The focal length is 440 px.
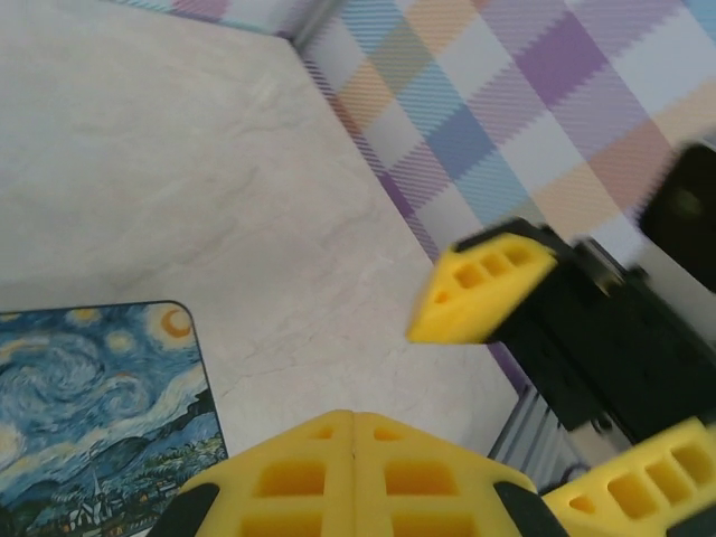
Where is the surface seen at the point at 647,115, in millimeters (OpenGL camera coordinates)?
(380, 198, -559)

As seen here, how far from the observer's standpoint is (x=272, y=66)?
68.1 centimetres

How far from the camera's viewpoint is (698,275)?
5.94 inches

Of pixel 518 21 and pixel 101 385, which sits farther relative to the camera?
pixel 518 21

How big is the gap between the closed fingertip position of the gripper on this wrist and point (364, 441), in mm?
18

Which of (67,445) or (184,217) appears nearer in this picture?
(67,445)

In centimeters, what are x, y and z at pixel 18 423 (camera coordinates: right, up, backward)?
(-16.4, -7.5, -21.4)

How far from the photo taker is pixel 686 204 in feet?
0.491

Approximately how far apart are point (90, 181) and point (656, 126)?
653mm

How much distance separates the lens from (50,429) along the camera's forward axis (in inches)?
8.70

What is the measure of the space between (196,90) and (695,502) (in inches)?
22.88

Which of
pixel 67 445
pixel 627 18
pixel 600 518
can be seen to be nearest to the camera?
pixel 600 518

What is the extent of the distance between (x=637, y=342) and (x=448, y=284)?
7.8 cm

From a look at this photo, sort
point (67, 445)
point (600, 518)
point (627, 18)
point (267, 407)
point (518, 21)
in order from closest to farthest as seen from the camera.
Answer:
1. point (600, 518)
2. point (67, 445)
3. point (267, 407)
4. point (627, 18)
5. point (518, 21)

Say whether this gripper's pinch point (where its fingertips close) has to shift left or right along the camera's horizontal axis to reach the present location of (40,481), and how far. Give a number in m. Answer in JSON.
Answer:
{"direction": "left", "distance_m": 0.150}

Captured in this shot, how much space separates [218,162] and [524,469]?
0.564 meters

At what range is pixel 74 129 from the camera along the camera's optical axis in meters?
0.400

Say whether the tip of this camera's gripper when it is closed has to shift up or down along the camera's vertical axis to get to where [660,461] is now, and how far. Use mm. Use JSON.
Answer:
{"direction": "down", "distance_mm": 21}

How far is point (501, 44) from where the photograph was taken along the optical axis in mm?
631

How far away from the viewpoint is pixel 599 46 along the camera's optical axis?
56.8 centimetres

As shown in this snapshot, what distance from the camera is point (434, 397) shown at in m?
0.550

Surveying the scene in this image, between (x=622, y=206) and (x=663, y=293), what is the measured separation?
1.618 ft

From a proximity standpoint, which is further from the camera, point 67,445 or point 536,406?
point 536,406

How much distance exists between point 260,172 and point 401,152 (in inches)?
12.30

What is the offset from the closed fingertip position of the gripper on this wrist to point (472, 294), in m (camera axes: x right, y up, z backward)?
(0.044, 0.026, -0.070)

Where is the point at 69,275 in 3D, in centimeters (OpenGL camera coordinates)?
(-21.7, -0.4, -33.6)

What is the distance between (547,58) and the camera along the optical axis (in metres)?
0.604
